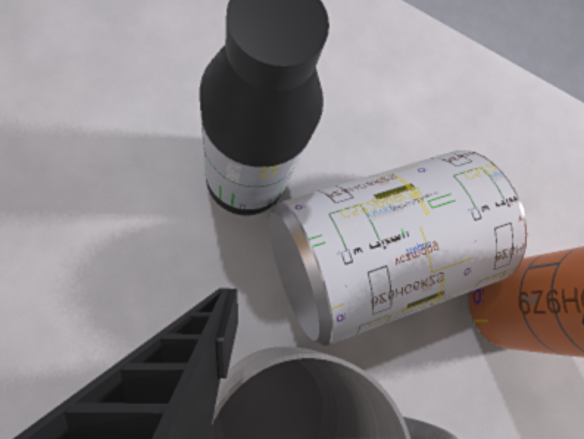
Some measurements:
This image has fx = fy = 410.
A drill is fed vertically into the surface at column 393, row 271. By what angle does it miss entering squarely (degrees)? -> 21
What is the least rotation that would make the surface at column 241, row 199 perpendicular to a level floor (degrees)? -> 0
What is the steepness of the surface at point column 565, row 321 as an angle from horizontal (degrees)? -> 90
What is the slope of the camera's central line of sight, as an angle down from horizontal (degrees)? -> 73
